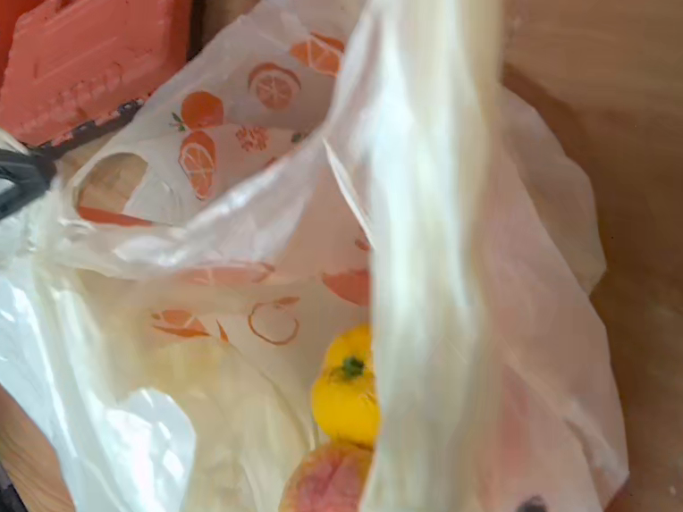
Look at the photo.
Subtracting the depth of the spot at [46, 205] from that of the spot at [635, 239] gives 12.6 centimetres.
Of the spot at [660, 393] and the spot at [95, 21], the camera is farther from the spot at [95, 21].
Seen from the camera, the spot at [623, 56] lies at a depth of 39.0 centimetres.
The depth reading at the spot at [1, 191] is 22.9 centimetres.
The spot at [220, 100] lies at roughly 50.7 centimetres from the camera.
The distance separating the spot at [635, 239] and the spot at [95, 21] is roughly 53.5 centimetres.
